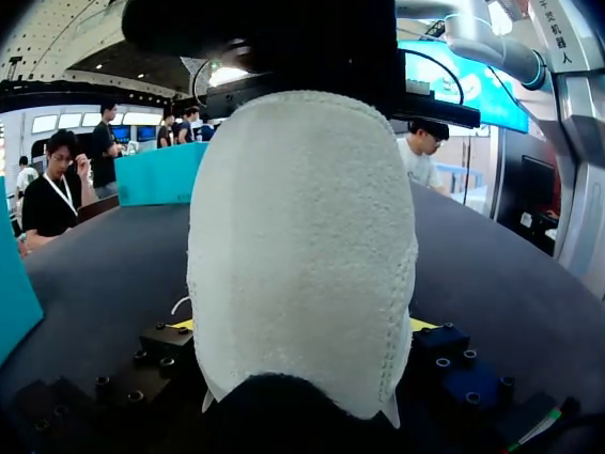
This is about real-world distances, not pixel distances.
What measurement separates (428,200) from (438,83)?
4.519ft

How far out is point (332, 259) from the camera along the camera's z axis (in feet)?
0.159

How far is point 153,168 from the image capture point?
45.0cm

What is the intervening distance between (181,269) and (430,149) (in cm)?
143.7

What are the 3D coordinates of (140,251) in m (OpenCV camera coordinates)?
(-0.214, 0.032, 0.242)

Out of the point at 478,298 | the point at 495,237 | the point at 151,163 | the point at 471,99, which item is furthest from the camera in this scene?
the point at 471,99

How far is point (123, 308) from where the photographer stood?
0.462ft

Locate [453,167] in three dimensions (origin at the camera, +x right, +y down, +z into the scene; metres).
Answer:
(1.683, -0.672, 2.054)

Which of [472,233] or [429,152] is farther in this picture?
[429,152]

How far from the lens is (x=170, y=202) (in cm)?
47.9

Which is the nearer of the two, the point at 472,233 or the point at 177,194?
the point at 472,233

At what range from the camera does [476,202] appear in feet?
5.027

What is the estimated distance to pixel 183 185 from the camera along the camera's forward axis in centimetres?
46.3

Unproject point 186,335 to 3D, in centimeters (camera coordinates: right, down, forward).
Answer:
(-4.3, 4.0, 6.9)

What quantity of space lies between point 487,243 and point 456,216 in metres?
0.138

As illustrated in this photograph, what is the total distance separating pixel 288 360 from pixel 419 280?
0.183 meters

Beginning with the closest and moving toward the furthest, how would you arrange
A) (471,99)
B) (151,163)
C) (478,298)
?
1. (478,298)
2. (151,163)
3. (471,99)

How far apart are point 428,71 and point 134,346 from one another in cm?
195.3

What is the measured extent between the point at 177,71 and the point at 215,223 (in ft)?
24.038

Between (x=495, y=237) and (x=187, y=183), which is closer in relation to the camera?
(x=495, y=237)

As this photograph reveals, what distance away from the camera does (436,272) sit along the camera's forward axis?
19.8cm

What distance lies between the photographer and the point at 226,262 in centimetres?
5.1

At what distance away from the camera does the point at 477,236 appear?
0.932 feet
